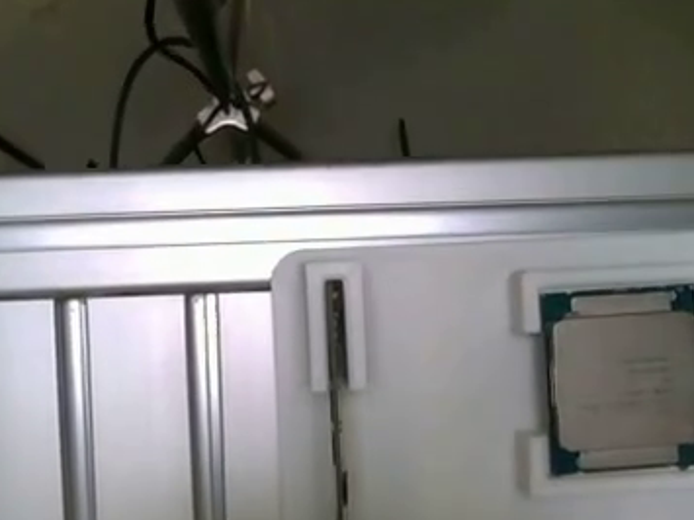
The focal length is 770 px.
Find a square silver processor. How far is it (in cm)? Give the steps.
Position in the image: (628, 372)
Opposite edges: (623, 315), (633, 466)
Size in pixels = √((633 - 623)² + (466 - 315)²) = 151 px
Real size ≈ 4.3 cm
Distance = focal length · real size / size in pixels = 770 · 4.3 / 151 = 21.9 cm
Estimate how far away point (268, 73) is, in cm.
107.2
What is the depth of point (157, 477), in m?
0.232
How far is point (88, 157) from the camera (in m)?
1.060
